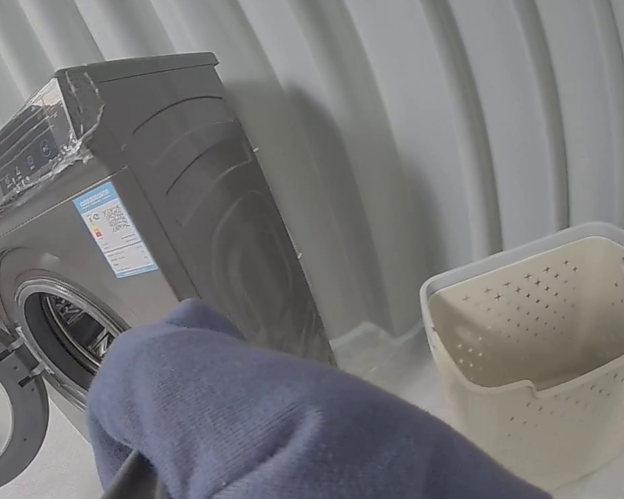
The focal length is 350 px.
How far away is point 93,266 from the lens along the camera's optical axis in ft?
1.20

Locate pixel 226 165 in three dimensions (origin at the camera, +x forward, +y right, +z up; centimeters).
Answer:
(54.2, -13.2, 13.7)

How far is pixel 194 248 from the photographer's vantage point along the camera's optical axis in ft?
1.35

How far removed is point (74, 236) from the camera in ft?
1.14

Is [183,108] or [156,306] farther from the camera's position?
[183,108]

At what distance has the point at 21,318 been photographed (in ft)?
1.62

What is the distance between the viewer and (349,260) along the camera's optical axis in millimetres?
985

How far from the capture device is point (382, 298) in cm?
96.0

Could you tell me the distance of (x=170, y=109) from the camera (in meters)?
0.42

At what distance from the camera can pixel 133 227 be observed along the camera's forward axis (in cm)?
32.9

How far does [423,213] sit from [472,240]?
134 millimetres

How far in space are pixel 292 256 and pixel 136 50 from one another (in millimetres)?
627

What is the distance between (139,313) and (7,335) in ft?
1.40

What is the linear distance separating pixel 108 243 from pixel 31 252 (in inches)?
7.39

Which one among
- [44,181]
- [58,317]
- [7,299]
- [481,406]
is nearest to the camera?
[44,181]

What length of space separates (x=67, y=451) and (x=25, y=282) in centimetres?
80.6

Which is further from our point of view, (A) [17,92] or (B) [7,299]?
(A) [17,92]

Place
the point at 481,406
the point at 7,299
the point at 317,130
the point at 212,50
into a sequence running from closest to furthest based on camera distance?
the point at 481,406 < the point at 7,299 < the point at 212,50 < the point at 317,130

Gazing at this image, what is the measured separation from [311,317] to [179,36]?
0.71 meters

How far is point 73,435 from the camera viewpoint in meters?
0.91

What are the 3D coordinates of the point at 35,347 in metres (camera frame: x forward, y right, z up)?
(0.532, -0.535, -0.210)

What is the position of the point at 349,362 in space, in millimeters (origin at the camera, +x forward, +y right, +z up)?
(988, 115, -311)

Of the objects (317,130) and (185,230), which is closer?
(185,230)
